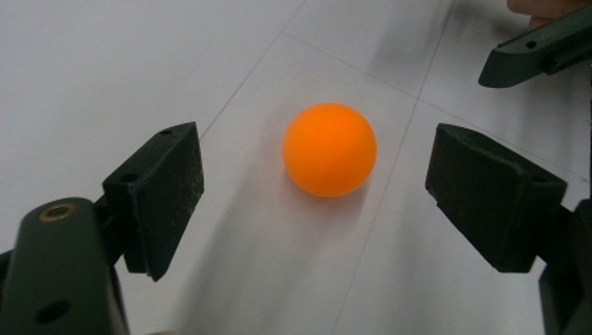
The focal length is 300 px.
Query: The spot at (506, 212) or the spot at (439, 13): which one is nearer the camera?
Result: spot at (506, 212)
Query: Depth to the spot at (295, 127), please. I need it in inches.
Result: 4.8
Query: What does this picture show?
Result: An orange ball sits on a pale surface marked with thin lines, between the dark jaws of a gripper, with another dark part at the upper right.
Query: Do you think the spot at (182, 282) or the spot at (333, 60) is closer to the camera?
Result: spot at (182, 282)
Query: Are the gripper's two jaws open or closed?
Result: Open, with a gap between them.
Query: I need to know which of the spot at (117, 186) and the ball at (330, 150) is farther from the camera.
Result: ball at (330, 150)
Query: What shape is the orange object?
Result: The orange object is round, like a ball.
